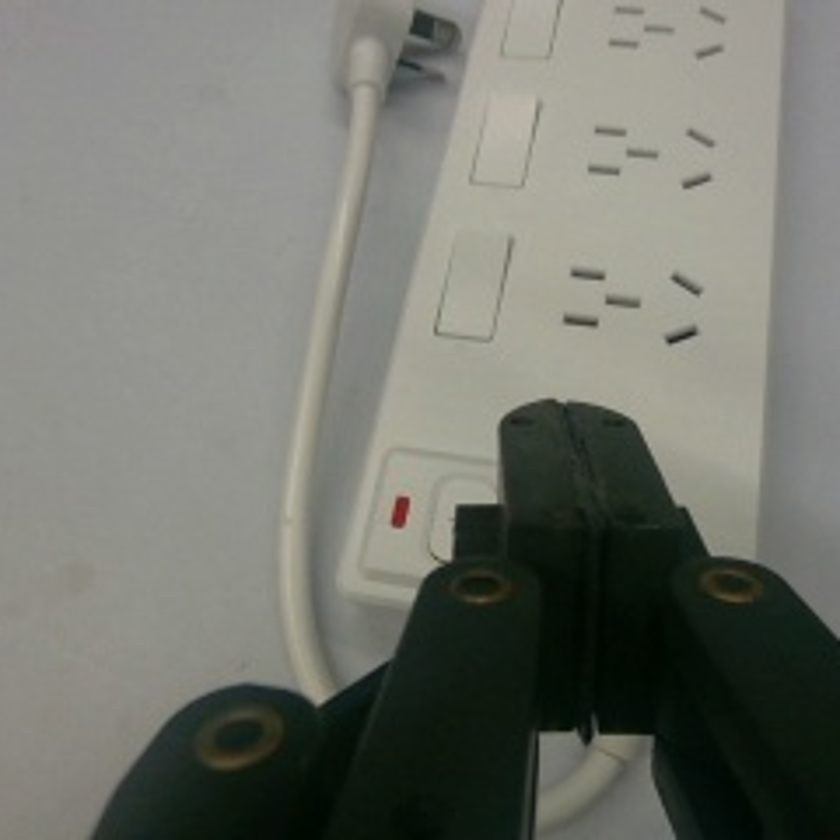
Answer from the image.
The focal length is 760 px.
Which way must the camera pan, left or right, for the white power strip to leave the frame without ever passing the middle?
Left.
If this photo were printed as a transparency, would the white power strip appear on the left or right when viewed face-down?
Left.
